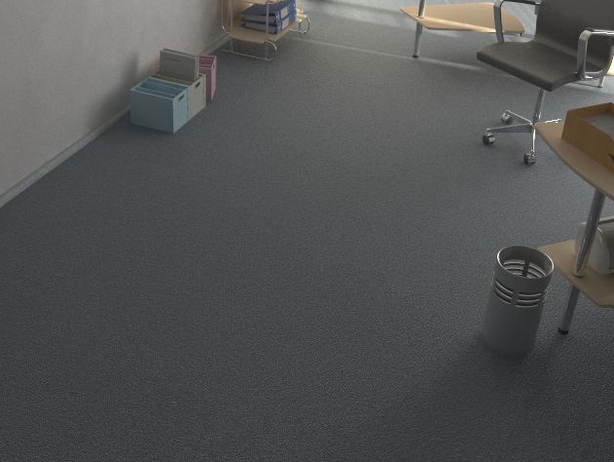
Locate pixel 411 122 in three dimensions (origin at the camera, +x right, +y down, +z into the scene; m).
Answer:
(0.59, -0.62, 4.85)

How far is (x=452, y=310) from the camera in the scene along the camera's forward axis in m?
3.45

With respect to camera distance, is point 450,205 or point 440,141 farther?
point 440,141

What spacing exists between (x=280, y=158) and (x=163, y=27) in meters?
1.13

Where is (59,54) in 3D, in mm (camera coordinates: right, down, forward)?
(-1129, -813, 4033)

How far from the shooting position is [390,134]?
4.70m

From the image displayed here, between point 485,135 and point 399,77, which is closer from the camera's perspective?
point 485,135

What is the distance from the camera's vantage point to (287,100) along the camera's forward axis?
498 cm

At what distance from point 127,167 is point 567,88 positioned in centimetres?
287

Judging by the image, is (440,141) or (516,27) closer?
(440,141)

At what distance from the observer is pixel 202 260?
3.64m

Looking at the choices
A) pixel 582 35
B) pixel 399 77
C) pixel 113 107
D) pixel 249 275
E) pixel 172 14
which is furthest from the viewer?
pixel 399 77

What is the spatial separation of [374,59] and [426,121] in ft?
2.96

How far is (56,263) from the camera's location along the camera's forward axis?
11.7 ft

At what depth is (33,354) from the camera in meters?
3.13

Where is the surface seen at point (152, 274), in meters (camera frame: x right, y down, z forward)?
(-0.62, 0.17, 3.54)

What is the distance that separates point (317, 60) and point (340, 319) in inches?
101

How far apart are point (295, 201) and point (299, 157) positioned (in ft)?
1.41

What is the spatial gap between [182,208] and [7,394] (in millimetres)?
1256

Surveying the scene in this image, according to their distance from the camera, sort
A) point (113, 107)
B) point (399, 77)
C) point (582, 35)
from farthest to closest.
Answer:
point (399, 77) > point (113, 107) > point (582, 35)

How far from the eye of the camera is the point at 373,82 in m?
5.28

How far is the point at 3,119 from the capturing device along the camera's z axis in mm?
3785

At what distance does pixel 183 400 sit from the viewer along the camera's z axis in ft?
9.77
